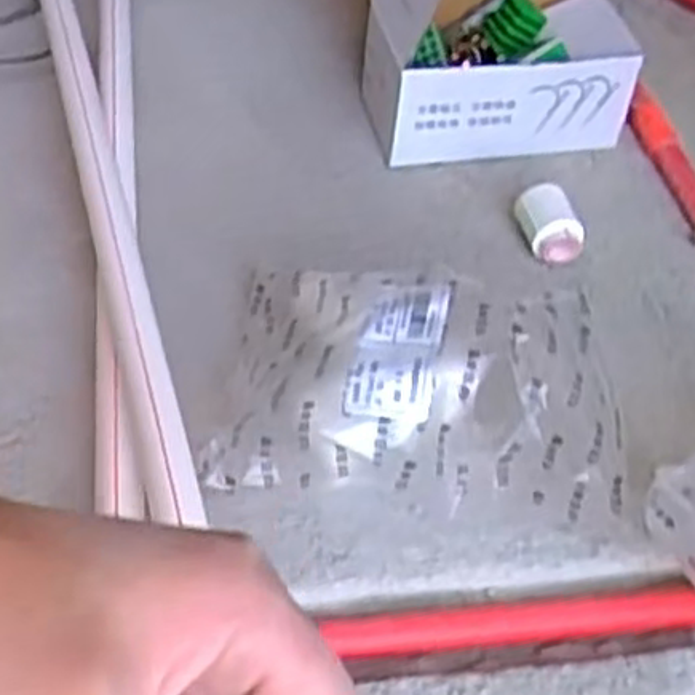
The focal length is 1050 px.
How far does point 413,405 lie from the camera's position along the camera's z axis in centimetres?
51.8

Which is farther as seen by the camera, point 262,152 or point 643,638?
point 262,152

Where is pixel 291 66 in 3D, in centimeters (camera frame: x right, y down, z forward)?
(-4.5, -22.5, 82.6)

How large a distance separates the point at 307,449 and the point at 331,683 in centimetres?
25.3

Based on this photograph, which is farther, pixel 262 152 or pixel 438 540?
pixel 262 152

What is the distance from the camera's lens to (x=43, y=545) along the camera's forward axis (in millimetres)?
259

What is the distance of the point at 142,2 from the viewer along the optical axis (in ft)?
3.046

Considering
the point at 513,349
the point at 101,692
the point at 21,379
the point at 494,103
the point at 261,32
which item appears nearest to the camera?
the point at 101,692

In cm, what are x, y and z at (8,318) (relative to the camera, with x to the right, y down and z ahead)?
(-21.9, -1.8, 66.4)

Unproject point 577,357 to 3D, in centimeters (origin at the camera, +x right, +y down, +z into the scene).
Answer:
(11.7, 0.5, 54.0)

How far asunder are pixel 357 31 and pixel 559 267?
11.31 inches

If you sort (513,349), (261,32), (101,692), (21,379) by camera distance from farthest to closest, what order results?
(261,32), (21,379), (513,349), (101,692)

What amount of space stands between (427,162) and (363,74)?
0.286ft

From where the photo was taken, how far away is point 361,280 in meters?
0.593

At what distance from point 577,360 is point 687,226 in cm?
25.1

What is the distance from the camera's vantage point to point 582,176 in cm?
79.1

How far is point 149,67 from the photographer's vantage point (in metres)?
0.859

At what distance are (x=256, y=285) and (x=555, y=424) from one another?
21.0cm

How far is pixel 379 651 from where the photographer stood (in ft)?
1.734

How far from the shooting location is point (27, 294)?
67.9cm

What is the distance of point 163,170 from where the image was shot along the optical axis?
2.503ft

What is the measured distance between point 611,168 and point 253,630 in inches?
24.14
